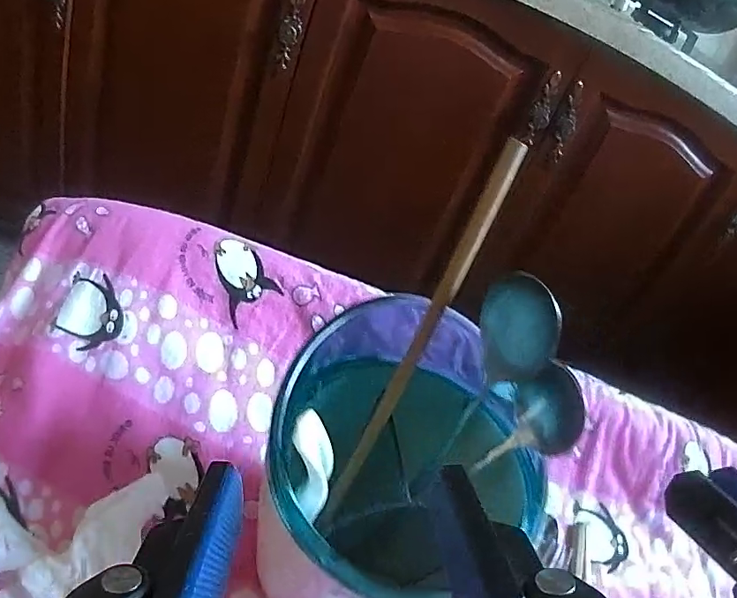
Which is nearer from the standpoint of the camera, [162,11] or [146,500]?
[146,500]

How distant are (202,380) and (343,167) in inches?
25.22

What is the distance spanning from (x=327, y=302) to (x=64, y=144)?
31.88 inches

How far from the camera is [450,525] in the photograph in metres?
0.099

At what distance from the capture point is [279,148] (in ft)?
2.885

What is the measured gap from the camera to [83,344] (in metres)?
0.301

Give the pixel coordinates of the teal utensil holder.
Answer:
(342, 481)

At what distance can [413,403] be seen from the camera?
9.93 inches

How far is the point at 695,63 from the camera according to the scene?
27.97 inches

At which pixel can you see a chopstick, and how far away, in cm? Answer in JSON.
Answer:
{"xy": [431, 322], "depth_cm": 23.1}

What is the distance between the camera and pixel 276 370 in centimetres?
34.0

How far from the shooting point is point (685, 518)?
144mm

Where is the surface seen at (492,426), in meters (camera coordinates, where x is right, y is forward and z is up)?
(0.058, 0.243, -0.058)

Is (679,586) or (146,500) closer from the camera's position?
(146,500)

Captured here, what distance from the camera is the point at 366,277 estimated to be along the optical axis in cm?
103.9

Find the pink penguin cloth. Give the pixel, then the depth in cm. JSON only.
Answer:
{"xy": [131, 340], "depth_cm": 31.1}

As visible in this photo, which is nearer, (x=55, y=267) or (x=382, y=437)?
(x=382, y=437)

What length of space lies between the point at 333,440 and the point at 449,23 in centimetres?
69.1

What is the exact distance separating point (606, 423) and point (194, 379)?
29.0 cm

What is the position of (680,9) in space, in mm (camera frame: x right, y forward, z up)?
(588, 795, 557)
